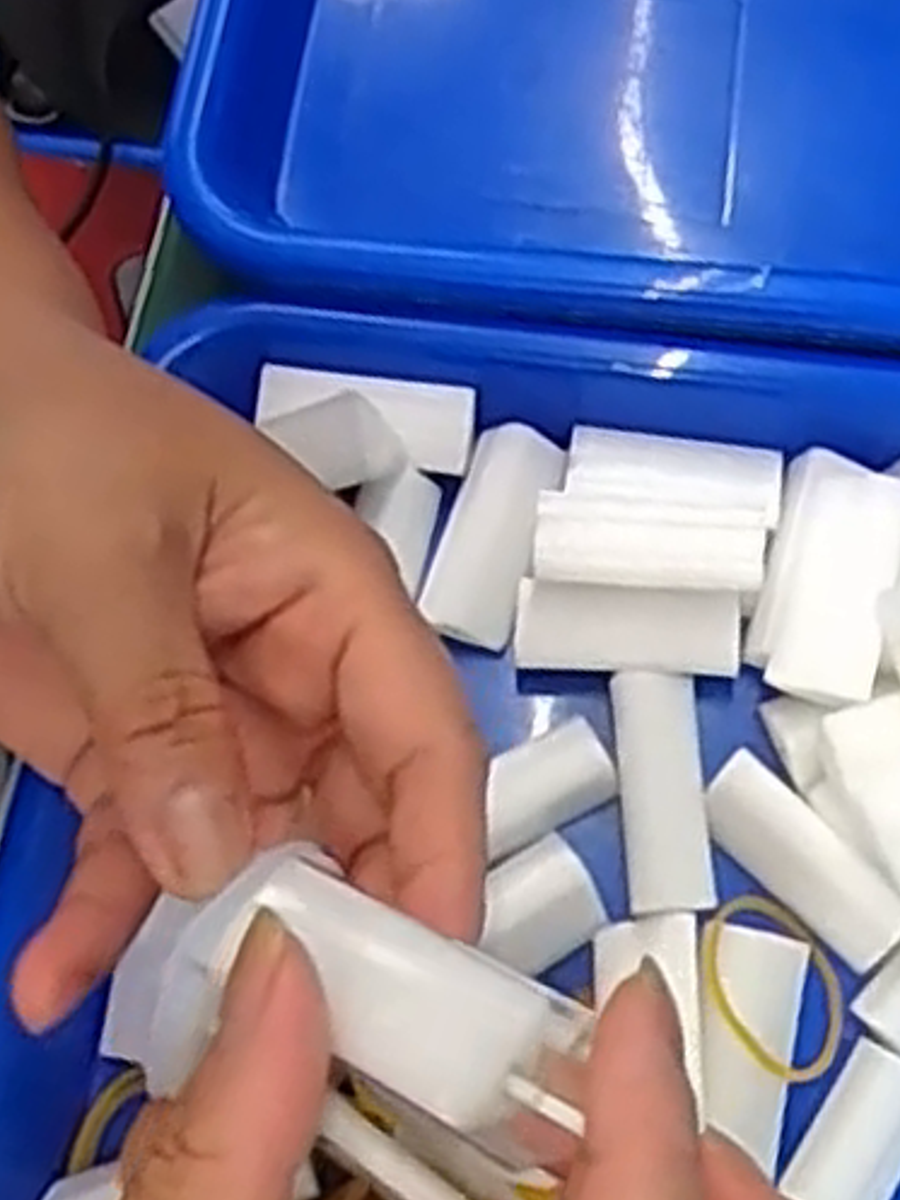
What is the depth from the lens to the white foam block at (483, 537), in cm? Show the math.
Edge pixels: (526, 426), (457, 642)
Actual size across the line of sight: about 4.8 cm
Size in pixels = sqrt((526 - 457)^2 + (642 - 426)^2) = 227 px
Focal length: about 1520 px
Distance from the camera = focal length * actual size / size in pixels = 1520 * 4.8 / 227 = 32.1 cm
